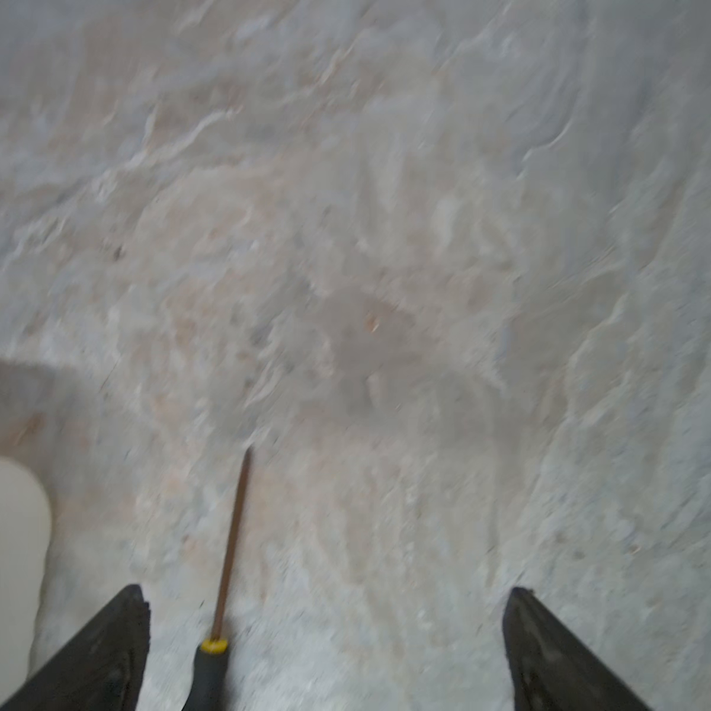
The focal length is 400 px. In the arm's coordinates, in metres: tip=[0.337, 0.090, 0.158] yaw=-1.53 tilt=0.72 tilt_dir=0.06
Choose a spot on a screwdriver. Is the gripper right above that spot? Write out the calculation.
Screwdriver: at (210, 662)
Going straight down, the gripper lands at: (338, 520)
Gap right in the picture ≈ -0.068 m
Gap up in the picture ≈ -0.066 m
Picture right, in the arm's axes = (cos(yaw), sin(yaw)) = (cos(-1.53), sin(-1.53)) = (0.041, -0.999)
Picture up, in the arm's axes = (-sin(yaw), cos(yaw)) = (0.999, 0.041)
Move = gap right × picture right + gap up × picture up = -0.068 × (0.041, -0.999) + (-0.066) × (0.999, 0.041) = (-0.069, 0.065) m
Goal = tip + move = (0.337, 0.090) + (-0.069, 0.065) = (0.268, 0.155) m
Distance to move = √((-0.069)² + 0.065²) = 0.095 m
Lined up (within 0.02 m)? 0.095 ≥ 0.02, so no
